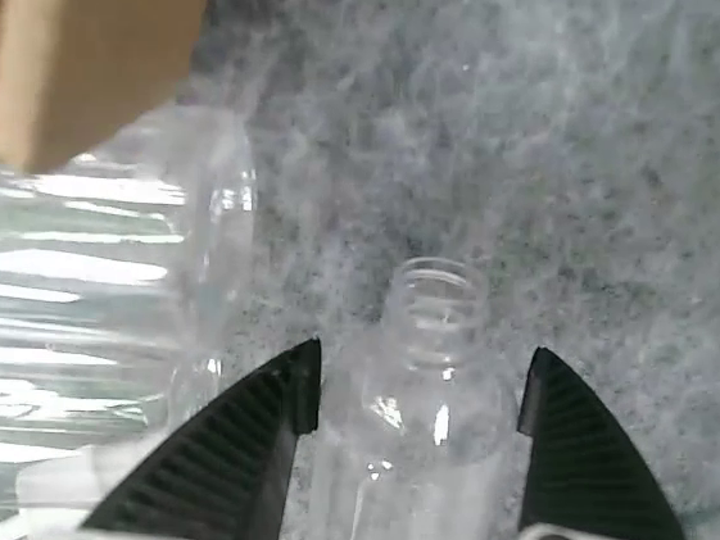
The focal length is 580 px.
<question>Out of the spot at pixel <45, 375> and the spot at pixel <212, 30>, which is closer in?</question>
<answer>the spot at pixel <212, 30></answer>
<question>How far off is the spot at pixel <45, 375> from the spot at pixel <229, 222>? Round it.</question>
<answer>roughly 7 cm</answer>
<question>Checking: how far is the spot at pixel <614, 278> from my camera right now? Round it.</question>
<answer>roughly 13 cm</answer>
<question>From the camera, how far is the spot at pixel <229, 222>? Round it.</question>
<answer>roughly 13 cm</answer>
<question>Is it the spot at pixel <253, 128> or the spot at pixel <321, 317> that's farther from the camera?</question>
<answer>the spot at pixel <321, 317></answer>
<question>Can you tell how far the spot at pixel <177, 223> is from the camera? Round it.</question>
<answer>roughly 13 cm</answer>
